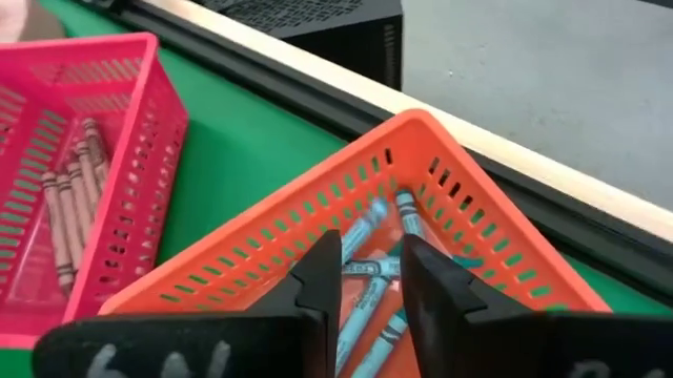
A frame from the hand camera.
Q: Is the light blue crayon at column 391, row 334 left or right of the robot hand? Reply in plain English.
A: Right, judging by the image.
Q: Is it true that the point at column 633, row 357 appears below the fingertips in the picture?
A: Yes.
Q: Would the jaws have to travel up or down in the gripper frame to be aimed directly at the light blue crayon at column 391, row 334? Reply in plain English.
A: Move down.
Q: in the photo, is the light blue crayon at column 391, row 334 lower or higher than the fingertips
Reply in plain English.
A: In the photo, the light blue crayon at column 391, row 334 appears lower than the fingertips.
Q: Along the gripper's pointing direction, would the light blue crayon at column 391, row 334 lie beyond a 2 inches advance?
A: No.
